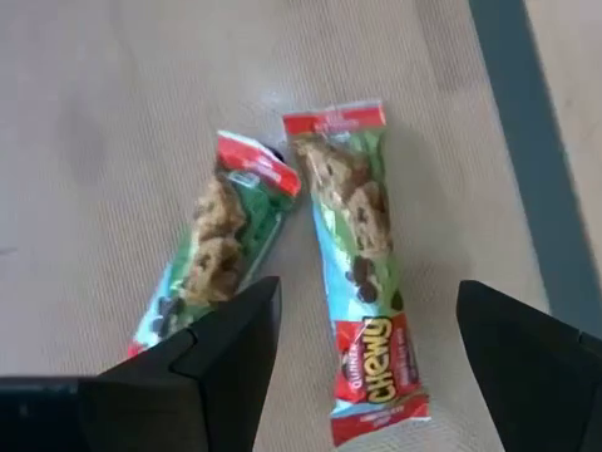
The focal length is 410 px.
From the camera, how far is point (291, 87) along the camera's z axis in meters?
0.192

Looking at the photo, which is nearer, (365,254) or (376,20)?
(365,254)

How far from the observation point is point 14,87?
0.198 metres

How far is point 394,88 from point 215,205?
0.099 metres

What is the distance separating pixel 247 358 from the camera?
79 millimetres

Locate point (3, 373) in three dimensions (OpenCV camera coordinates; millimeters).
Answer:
(-130, 65, 191)

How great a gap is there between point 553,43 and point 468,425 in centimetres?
18.6

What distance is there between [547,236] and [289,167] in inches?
4.93

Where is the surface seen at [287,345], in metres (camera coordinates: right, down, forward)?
(-0.006, 0.054, 0.185)

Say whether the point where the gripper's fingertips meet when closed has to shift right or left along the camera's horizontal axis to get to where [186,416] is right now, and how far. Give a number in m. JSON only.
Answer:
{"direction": "left", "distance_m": 0.036}

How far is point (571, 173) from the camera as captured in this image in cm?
18.2

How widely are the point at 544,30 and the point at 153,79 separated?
0.618 feet

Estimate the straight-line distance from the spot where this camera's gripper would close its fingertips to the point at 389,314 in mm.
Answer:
51

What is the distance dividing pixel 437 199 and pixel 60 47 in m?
0.188

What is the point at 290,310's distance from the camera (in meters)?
0.185

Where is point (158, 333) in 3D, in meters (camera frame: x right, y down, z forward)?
(-0.055, 0.042, 0.165)

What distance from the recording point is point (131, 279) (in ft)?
0.625

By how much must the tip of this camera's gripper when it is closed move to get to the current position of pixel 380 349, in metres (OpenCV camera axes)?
(0.010, 0.027, 0.046)

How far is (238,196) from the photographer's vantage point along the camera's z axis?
170mm

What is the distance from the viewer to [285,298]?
185 mm

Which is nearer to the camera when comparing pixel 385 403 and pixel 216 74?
pixel 385 403

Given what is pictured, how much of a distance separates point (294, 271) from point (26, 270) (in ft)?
0.392

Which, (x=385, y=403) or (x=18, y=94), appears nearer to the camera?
(x=385, y=403)

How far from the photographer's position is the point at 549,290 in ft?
0.588

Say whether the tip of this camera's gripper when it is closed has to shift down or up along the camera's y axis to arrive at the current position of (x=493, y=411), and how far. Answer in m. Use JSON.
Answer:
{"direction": "down", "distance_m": 0.020}
